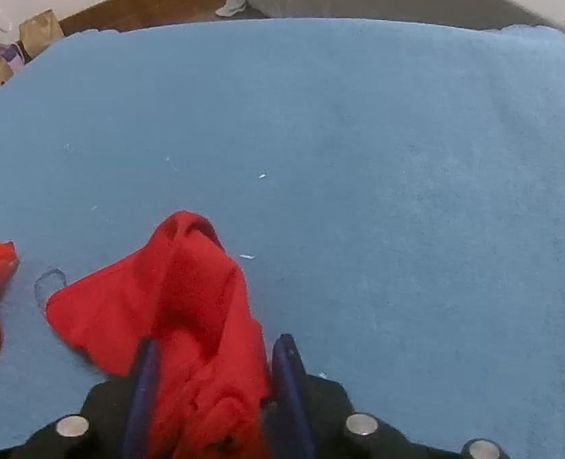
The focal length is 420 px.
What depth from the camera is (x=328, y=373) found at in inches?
5.33

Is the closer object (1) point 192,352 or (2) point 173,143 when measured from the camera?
(1) point 192,352

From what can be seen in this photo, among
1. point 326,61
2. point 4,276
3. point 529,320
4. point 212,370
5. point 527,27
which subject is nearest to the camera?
point 212,370

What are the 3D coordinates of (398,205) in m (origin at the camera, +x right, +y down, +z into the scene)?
(0.052, -0.011, 0.180)

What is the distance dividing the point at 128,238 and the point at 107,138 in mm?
100

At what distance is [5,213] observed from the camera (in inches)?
8.78

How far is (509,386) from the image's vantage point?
12.1 cm

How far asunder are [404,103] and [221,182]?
0.117 meters

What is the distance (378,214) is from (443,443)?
98 millimetres

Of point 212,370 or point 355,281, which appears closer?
point 212,370

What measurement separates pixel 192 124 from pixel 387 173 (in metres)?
0.123

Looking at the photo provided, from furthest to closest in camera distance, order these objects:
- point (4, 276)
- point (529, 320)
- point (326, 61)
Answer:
point (326, 61), point (4, 276), point (529, 320)

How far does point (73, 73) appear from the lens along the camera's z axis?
35.2 cm

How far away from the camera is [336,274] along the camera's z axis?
161mm

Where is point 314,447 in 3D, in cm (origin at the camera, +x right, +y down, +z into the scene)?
(0.8, 4.3, 7.5)

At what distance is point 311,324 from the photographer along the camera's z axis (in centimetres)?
14.9

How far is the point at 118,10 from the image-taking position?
1.968 m

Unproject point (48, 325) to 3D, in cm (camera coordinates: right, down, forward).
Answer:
(-10.3, 4.3, 16.3)

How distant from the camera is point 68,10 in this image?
6.136 ft

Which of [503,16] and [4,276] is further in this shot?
[503,16]

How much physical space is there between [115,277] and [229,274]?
2.09 inches

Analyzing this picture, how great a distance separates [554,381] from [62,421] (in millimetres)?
151

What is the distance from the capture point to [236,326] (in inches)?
4.86
